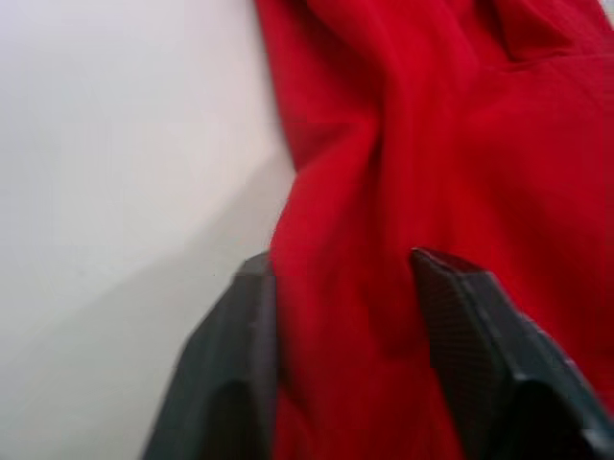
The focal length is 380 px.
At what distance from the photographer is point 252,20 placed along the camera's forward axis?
0.136 metres

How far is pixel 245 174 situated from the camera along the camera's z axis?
116mm

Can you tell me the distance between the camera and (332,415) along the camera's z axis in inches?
3.20

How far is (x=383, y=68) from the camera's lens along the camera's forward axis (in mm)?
108

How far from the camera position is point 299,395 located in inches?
3.02

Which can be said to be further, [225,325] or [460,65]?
[460,65]

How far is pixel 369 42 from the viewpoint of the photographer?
0.108 metres

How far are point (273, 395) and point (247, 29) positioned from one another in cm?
12.3

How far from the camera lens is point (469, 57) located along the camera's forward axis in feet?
0.411

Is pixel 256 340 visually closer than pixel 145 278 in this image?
Yes

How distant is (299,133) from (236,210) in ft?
0.094

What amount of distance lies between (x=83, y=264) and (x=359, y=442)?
0.079m

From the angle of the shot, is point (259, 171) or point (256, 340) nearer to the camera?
point (256, 340)

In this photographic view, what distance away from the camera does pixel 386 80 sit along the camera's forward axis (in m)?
0.108

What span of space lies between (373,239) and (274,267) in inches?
1.27

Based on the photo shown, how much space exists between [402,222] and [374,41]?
5.4 cm

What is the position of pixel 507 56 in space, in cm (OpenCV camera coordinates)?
(7.6, -6.6, 14.1)

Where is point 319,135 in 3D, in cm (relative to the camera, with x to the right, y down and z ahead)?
(0.4, -2.7, 10.7)

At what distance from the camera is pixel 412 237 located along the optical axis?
9.8 cm

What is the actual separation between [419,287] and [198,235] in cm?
6.0

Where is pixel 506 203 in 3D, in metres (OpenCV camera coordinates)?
(0.059, -0.008, 0.111)
